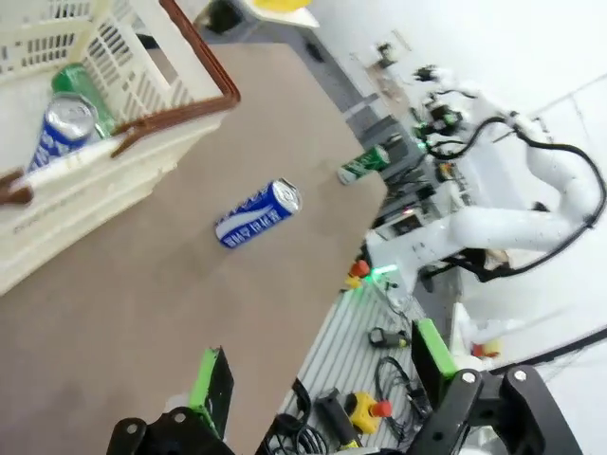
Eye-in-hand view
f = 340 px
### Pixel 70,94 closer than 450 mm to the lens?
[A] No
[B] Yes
[B] Yes

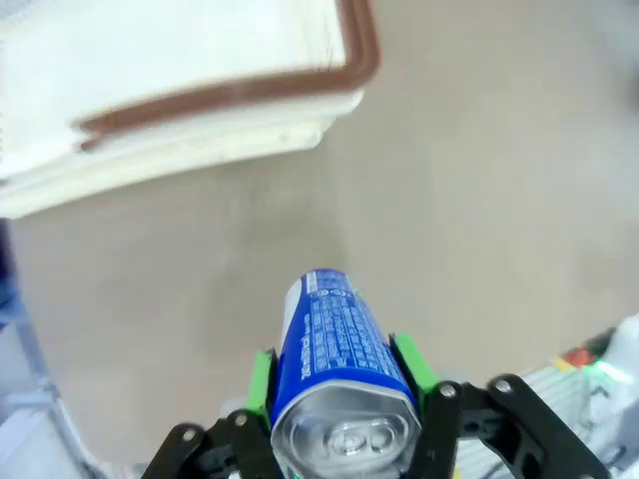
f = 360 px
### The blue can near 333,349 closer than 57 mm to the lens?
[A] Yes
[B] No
[B] No

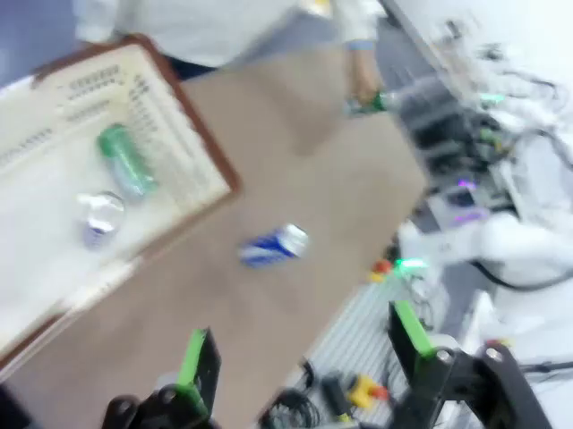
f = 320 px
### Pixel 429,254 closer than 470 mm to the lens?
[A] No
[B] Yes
[A] No

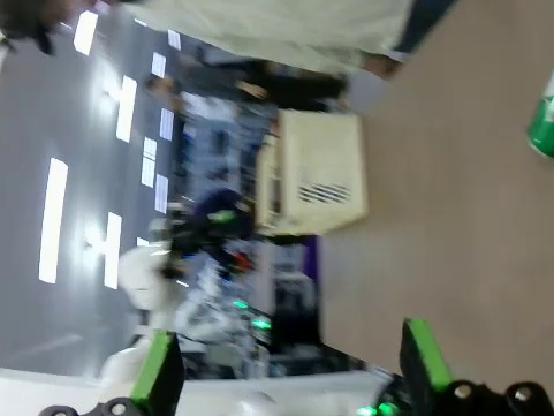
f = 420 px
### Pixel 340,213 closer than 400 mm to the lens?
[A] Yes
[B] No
[B] No

